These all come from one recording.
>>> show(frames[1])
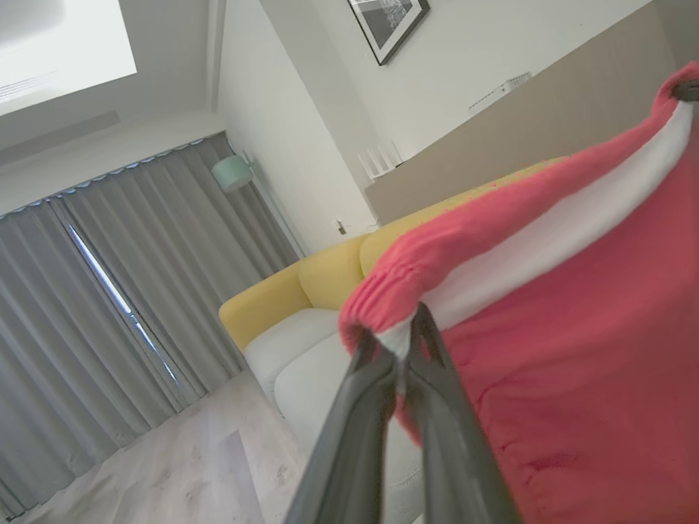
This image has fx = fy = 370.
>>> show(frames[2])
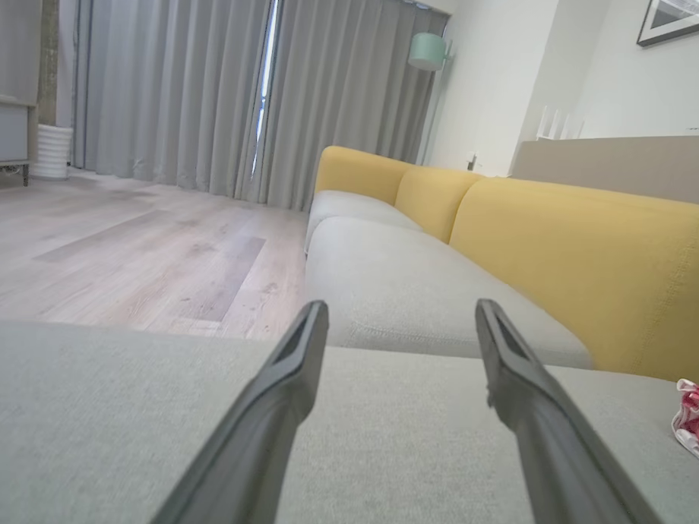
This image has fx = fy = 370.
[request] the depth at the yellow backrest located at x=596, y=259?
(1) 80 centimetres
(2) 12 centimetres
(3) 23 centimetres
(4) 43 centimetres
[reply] 1
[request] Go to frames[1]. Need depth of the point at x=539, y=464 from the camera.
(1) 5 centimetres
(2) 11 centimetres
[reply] 2
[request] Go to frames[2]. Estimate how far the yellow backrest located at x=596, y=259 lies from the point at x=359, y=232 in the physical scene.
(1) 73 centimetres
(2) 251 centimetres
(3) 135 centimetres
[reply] 1
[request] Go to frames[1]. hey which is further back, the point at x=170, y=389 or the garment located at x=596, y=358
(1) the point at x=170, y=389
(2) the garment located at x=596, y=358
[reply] 1
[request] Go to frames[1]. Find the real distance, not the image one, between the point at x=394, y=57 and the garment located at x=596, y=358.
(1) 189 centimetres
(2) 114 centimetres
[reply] 1
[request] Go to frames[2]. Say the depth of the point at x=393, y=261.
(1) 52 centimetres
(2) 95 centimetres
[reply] 2
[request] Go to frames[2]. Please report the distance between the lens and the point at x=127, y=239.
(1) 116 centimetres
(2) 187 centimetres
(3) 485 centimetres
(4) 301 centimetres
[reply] 2
